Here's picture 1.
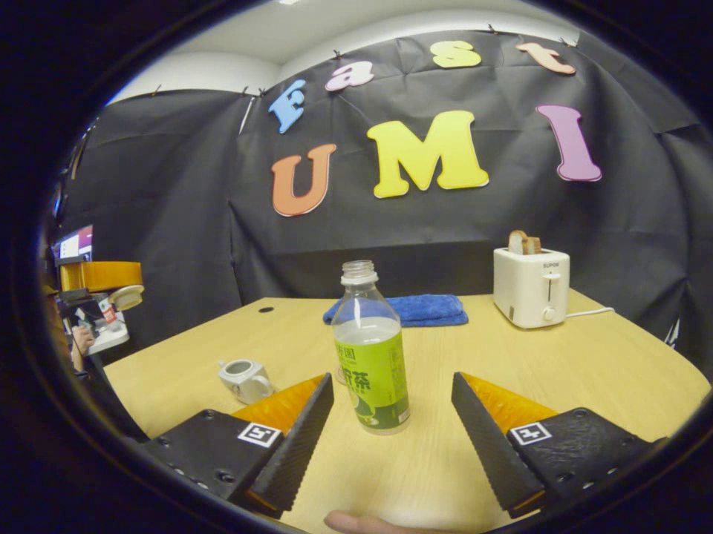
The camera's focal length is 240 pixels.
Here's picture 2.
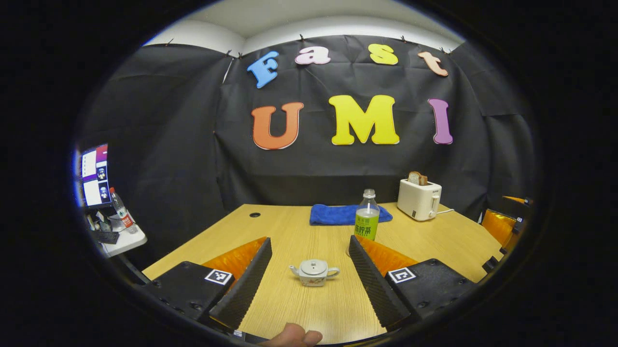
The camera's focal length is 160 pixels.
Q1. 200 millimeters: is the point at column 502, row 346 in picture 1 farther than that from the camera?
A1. yes

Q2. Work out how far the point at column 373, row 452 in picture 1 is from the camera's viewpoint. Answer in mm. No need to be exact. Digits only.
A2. 174

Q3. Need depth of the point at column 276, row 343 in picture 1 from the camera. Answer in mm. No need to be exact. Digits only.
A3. 508

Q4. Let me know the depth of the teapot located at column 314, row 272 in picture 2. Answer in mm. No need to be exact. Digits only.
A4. 234

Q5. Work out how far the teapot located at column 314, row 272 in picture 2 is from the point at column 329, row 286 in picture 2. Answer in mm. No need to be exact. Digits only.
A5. 79

